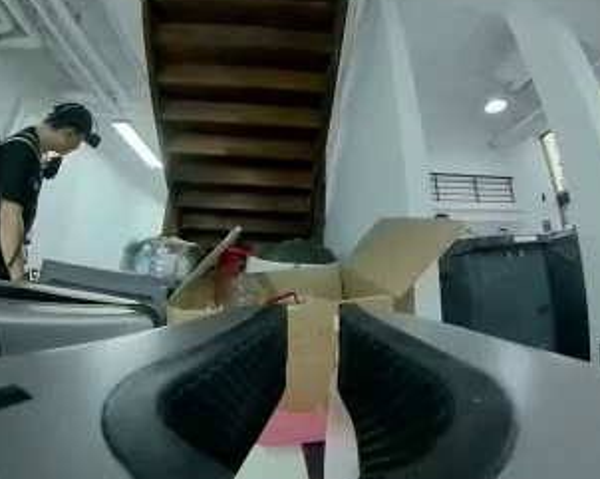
Input: What's the extra depth of the surface at (289, 58) beyond the surface at (225, 279)? (in m) Reply in plain English.
Output: Measured from the camera, the surface at (289, 58) sits behind the surface at (225, 279) by 0.62 m.
Input: Depth ordering question: the surface at (185, 92) in front of the surface at (132, 283) relative to the camera? (Y/N)
Output: N
Input: What's the camera depth reading for the surface at (368, 185)? (in m) Reply in plain English.
Output: The camera sees the surface at (368, 185) at a depth of 1.47 m.
Input: What is the distance between the camera and the surface at (491, 213)? (in m) Reply in plain English.
Output: The scene depth at the surface at (491, 213) is 6.73 m.
Input: Tell me the distance from the viewpoint to the surface at (316, 191). (in m) Reply in plain English.
Output: The surface at (316, 191) appears at a camera distance of 2.46 m.
